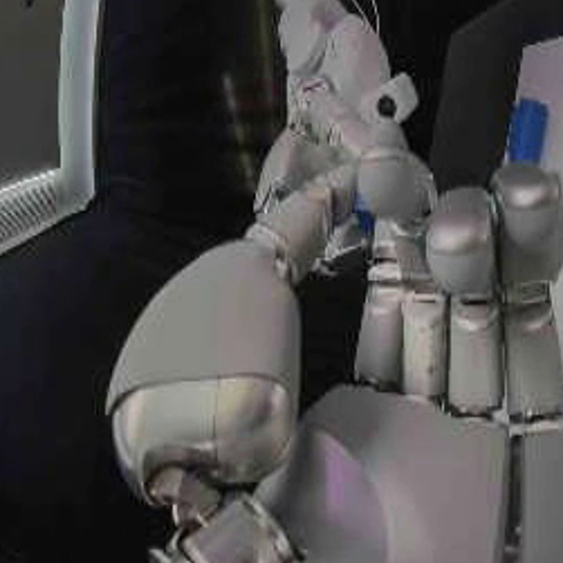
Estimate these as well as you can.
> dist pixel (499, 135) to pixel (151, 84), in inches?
57.0
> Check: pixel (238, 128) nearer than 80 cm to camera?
no
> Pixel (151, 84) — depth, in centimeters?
126.2
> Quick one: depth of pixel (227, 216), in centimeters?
152.7
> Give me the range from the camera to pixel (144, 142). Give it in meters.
1.420
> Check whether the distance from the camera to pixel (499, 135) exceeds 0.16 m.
yes
